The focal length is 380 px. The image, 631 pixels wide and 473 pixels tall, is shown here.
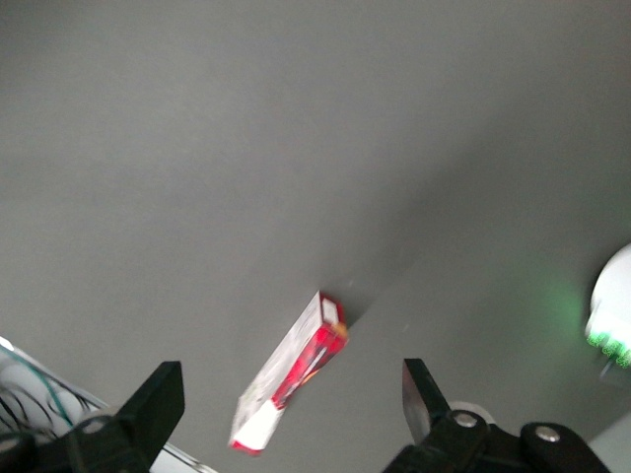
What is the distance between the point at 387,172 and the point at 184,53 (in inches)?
11.42

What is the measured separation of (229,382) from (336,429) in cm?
19.4

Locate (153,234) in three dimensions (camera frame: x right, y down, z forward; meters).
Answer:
(-0.223, -0.010, 0.515)

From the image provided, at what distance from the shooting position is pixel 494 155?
1.671ft

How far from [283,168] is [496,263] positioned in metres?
0.336

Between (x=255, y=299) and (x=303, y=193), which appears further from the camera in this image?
(x=255, y=299)

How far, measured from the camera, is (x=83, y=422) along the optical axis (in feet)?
0.344

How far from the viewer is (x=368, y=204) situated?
0.520 meters

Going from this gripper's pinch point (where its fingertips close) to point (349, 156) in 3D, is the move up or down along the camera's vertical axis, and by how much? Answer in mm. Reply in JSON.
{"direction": "up", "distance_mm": 164}

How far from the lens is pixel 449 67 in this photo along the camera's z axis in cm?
47.4

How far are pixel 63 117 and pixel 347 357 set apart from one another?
0.501 m

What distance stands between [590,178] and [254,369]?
553mm

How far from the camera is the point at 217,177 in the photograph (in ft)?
1.633

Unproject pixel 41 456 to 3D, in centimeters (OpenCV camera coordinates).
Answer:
(-7.2, 5.6, 10.0)

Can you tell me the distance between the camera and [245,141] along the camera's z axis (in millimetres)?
486

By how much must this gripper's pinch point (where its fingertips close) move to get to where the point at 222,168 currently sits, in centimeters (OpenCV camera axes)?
(-11.2, -14.7, 33.2)

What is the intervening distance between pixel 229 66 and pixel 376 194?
244 mm

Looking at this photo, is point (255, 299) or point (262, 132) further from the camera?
point (255, 299)

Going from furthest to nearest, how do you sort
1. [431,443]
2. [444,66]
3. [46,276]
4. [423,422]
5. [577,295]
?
[577,295] > [46,276] > [444,66] > [423,422] > [431,443]

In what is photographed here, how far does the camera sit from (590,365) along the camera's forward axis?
0.617 meters

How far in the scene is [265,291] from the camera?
0.548 m

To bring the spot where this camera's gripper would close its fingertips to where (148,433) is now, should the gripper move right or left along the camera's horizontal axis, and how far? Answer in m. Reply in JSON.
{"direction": "left", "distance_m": 0.041}

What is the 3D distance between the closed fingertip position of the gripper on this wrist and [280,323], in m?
0.408

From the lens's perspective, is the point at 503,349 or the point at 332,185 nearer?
the point at 332,185

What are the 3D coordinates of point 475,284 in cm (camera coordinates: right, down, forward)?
(23.3, 6.3, 56.4)

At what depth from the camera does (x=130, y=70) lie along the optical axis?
455 millimetres

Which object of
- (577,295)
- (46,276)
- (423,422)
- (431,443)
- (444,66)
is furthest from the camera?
(577,295)
